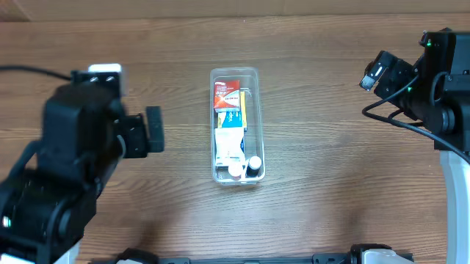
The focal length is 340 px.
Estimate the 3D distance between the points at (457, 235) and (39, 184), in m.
0.46
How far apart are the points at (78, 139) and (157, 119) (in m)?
0.16
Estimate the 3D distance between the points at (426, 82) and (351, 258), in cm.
40.2
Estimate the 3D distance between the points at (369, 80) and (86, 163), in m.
0.46
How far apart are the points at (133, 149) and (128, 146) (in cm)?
0.7
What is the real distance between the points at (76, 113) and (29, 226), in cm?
10.8
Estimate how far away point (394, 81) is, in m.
0.54
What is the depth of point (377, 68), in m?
0.55
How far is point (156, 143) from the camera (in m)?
0.49
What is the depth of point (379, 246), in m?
0.70
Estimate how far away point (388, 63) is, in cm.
54.9
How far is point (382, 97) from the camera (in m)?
0.55
